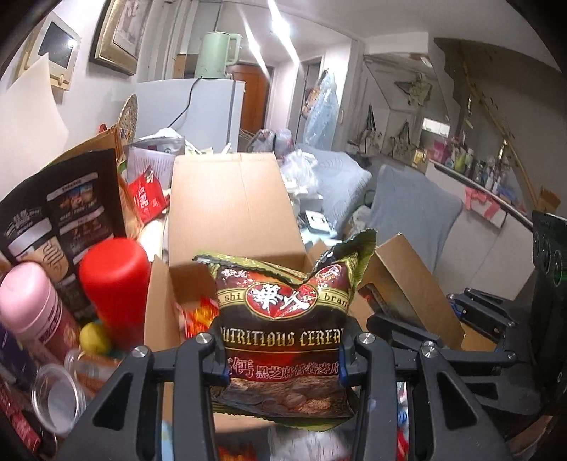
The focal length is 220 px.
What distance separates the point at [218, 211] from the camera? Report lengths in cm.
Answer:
Looks like 36 cm.
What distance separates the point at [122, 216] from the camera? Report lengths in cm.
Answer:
Looks like 27 cm.
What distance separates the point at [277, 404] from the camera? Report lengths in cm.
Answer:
Looks like 7 cm.
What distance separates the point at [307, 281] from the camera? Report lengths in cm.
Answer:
Looks like 8 cm.
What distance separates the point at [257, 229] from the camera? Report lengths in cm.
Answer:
Looks like 37 cm.
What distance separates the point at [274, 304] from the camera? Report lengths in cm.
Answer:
Looks like 7 cm.
